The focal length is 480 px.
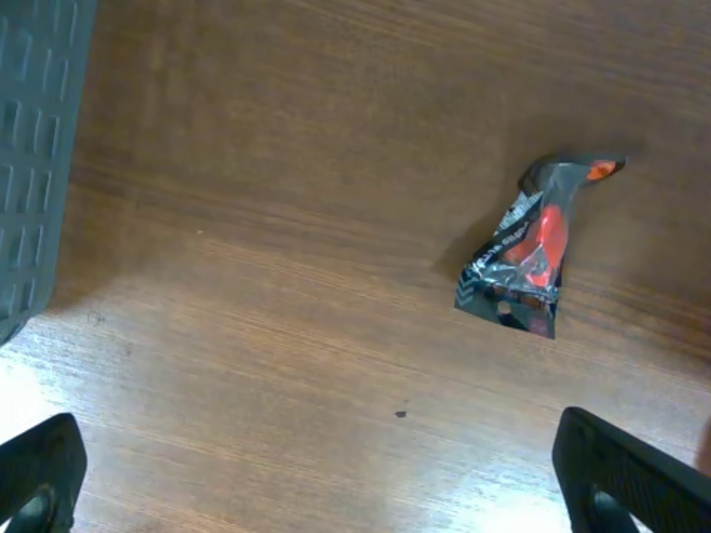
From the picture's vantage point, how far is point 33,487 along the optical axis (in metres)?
0.075

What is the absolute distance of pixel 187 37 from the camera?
0.345 metres

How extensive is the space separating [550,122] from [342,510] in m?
0.334

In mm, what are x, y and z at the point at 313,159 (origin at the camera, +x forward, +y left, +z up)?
(354, 32, 79)

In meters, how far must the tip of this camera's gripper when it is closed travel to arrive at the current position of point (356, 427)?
0.292

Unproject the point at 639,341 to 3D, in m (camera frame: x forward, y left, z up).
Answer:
(0.371, -0.211, -0.056)

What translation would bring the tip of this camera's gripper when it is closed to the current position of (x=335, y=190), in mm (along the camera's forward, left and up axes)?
(262, 8, 90)

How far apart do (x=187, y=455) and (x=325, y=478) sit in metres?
0.111

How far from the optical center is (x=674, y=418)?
1.236 feet

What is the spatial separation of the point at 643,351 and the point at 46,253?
0.446 metres

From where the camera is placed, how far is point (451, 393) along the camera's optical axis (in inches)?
14.63

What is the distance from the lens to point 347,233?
0.360m

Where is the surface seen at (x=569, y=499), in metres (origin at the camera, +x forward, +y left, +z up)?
(0.091, -0.039, -0.043)

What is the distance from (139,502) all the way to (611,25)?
1.665 feet

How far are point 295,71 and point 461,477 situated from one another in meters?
0.332

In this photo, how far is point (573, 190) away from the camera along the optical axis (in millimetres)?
327

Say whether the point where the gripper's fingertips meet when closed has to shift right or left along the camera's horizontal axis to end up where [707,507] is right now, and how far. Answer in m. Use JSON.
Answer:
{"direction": "right", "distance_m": 0.053}

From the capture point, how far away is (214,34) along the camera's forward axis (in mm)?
345

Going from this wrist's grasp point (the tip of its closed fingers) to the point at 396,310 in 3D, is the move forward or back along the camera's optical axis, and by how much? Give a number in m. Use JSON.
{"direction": "forward", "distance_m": 0.270}

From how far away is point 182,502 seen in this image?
0.375 meters

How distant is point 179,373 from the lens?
1.200 feet

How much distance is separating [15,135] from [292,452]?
0.287 m
